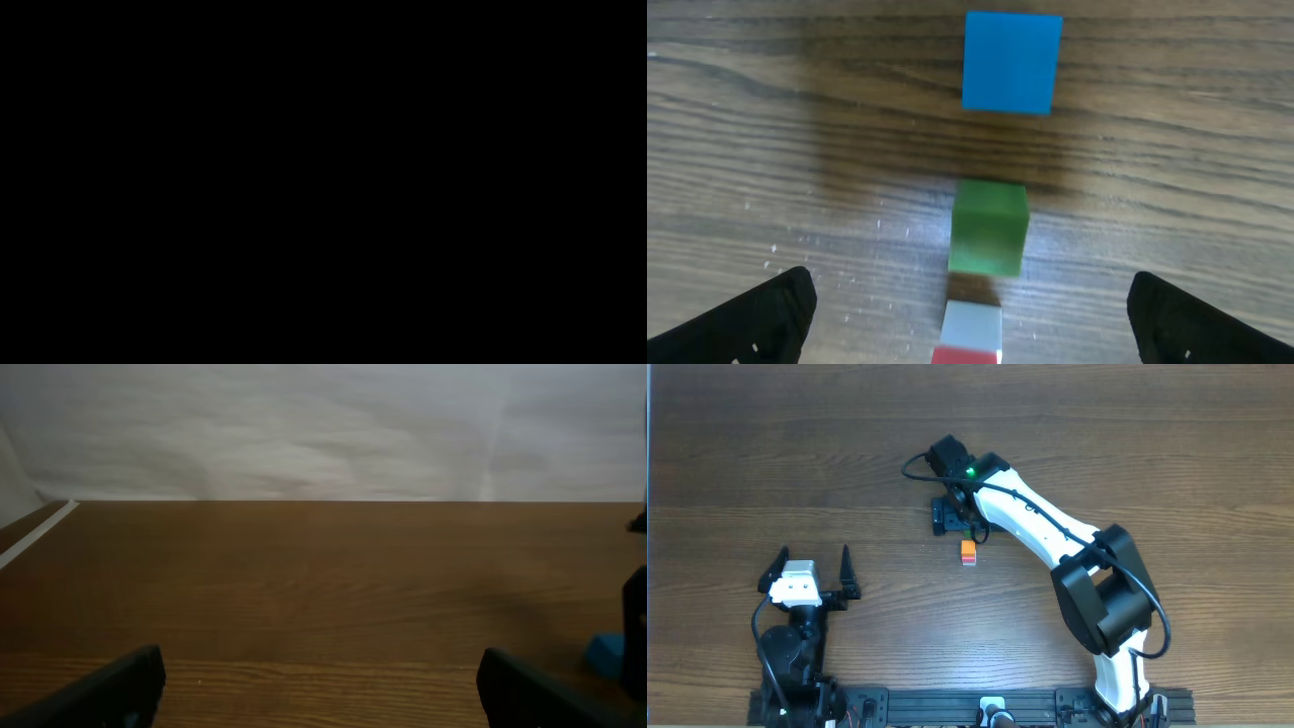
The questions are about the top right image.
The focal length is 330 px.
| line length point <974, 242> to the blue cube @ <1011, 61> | 5.8cm |
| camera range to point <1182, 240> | 13.5cm |
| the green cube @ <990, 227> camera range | 11.1cm |
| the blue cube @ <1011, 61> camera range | 9.1cm |
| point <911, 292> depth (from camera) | 15.5cm |
